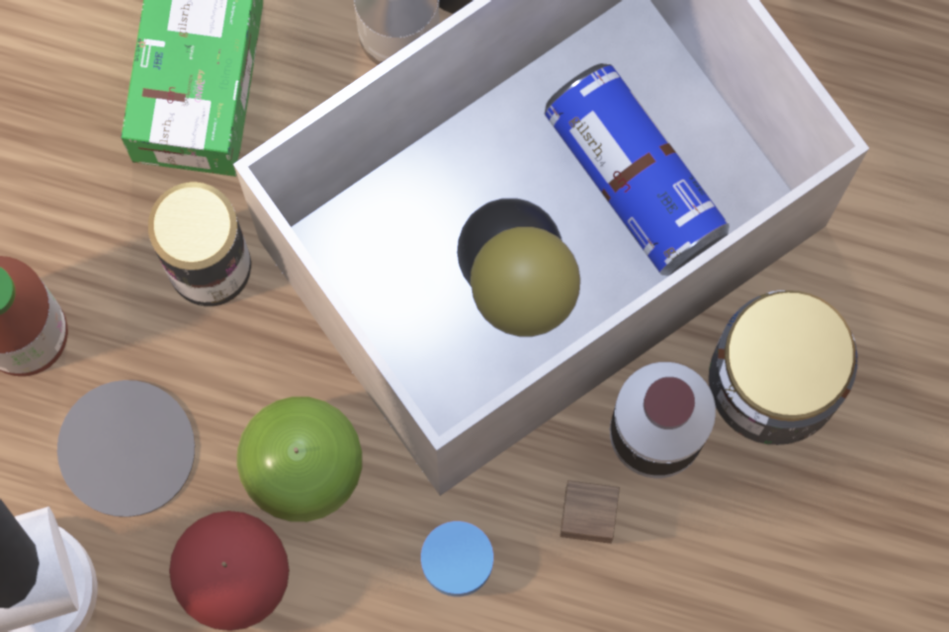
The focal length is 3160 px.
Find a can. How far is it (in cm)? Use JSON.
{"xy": [636, 168], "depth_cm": 196.1}
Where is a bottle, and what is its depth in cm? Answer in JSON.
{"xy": [661, 420], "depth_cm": 186.0}
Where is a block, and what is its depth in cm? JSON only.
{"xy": [589, 512], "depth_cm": 194.7}
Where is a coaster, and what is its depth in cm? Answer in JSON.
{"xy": [126, 448], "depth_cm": 198.2}
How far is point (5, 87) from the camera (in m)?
2.026
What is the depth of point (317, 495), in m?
1.920
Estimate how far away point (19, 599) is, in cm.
183.7
